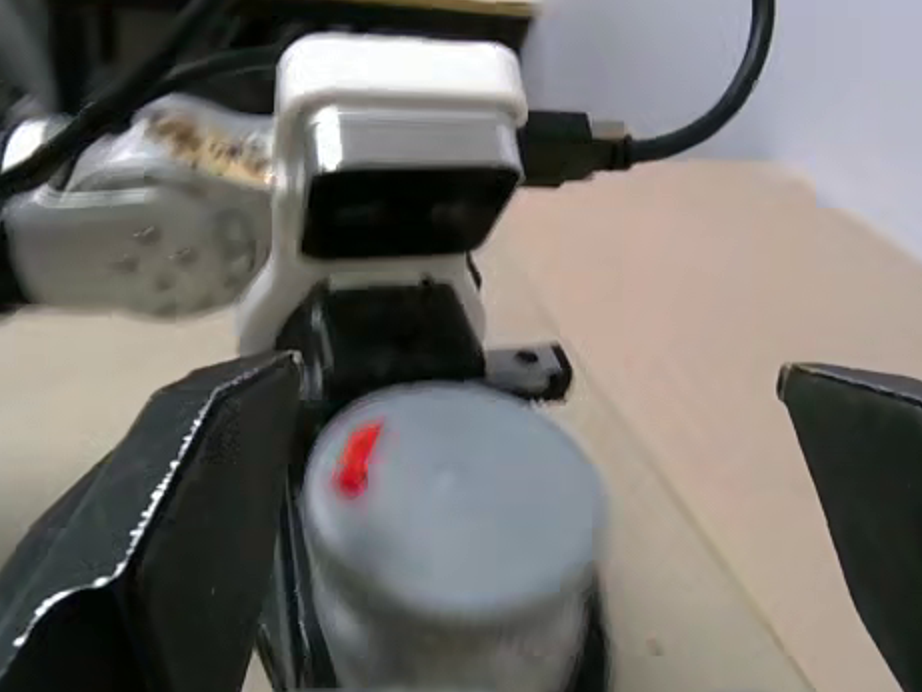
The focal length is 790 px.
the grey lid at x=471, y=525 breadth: 4.5 cm
